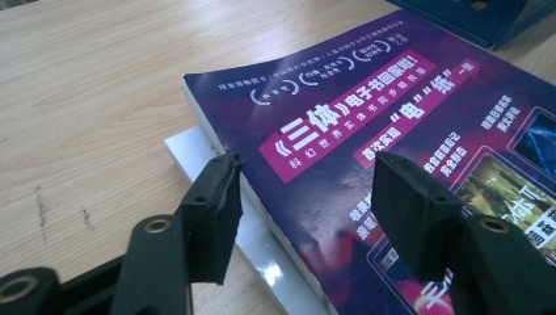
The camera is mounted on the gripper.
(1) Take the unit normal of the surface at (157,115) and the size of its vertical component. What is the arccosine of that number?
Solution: 0 deg
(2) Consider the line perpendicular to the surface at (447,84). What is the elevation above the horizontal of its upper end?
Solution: 90 deg
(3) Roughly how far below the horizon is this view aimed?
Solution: 54 deg
